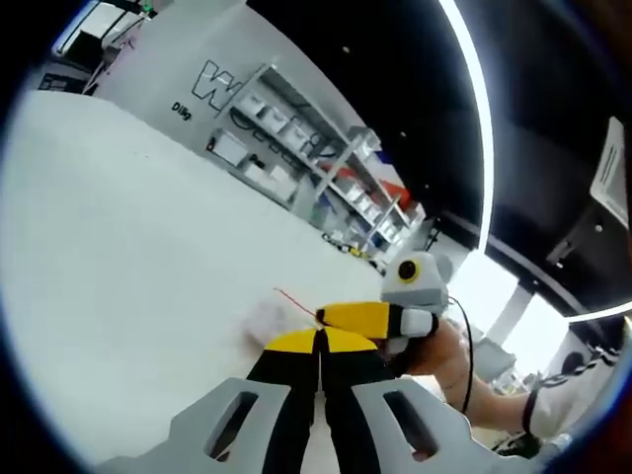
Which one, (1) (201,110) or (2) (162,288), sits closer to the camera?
(2) (162,288)

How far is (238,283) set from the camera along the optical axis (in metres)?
0.22

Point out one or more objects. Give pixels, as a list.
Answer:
- white table (128, 256)

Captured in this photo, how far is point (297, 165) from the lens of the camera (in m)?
3.25

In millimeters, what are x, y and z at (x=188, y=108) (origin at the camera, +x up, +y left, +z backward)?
(1683, 1710, -1922)

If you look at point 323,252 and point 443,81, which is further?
point 443,81

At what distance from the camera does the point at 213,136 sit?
212.3 cm

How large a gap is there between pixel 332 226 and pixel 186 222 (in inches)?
125.61

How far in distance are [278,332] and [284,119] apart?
8.736 feet

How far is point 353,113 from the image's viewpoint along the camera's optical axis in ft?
10.81

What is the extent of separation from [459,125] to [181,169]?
3.35 metres

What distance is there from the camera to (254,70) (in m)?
2.12

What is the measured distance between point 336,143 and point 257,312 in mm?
3374

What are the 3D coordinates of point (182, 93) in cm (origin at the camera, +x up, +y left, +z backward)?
(185.1, 176.4, -175.3)

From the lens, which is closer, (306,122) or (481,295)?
(306,122)

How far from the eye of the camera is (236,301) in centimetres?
19.2

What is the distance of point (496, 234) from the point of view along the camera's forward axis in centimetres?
365.7

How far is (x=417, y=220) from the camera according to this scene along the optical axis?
16.528 feet
